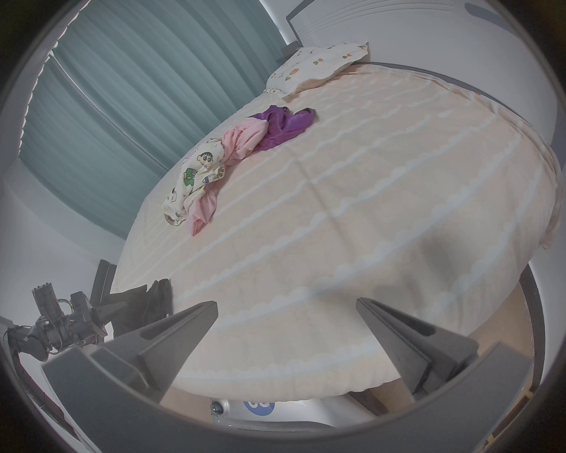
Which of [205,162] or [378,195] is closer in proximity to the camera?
[378,195]

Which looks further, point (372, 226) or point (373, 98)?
point (373, 98)

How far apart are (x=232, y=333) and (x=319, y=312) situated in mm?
126

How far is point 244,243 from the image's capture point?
25.1 centimetres

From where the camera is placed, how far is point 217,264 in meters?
0.259

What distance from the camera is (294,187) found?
0.257m

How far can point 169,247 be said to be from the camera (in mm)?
392

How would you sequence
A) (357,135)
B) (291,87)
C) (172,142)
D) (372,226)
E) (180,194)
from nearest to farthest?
(372,226), (357,135), (180,194), (291,87), (172,142)

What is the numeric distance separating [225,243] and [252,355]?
18.9 centimetres

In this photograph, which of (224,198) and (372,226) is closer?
(372,226)

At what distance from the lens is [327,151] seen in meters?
0.263

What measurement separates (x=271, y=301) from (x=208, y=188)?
326mm

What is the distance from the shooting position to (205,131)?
4.109 ft

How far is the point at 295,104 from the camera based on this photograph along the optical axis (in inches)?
18.09

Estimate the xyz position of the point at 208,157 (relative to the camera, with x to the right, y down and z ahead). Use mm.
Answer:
(-188, -176, 345)

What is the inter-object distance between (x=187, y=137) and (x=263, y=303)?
1.709m

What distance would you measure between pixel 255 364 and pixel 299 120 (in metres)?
0.463

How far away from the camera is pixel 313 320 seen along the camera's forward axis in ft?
0.484

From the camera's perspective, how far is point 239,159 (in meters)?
0.411

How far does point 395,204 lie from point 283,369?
23.5cm

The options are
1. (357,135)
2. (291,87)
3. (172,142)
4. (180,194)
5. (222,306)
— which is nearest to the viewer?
(222,306)

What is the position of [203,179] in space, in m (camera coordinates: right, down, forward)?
(-0.197, -0.119, 0.346)

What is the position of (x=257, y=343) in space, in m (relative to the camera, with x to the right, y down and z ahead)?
(-0.031, 0.144, 0.160)
